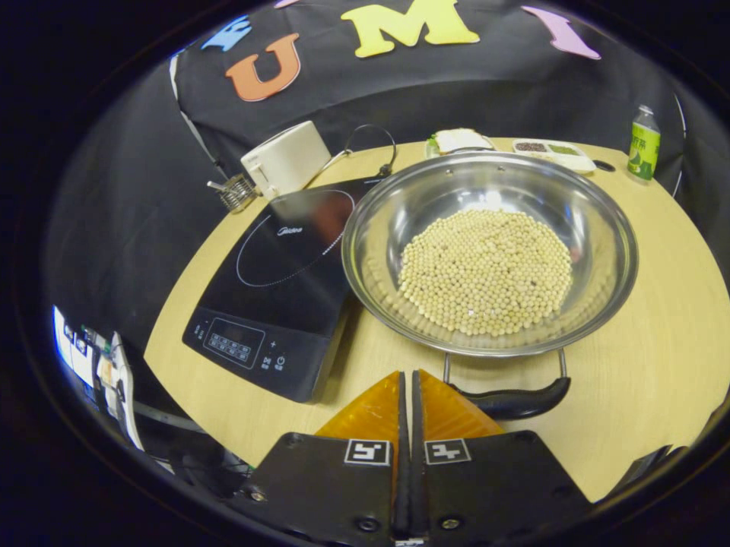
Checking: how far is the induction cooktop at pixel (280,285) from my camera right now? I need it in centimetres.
27.1 cm
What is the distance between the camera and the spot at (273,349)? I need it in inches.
8.5 in
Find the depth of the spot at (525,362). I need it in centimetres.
16.7 cm
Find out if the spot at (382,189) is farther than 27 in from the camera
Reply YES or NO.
NO
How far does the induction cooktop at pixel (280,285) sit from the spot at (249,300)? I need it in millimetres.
49 mm
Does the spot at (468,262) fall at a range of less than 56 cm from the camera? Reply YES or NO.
YES
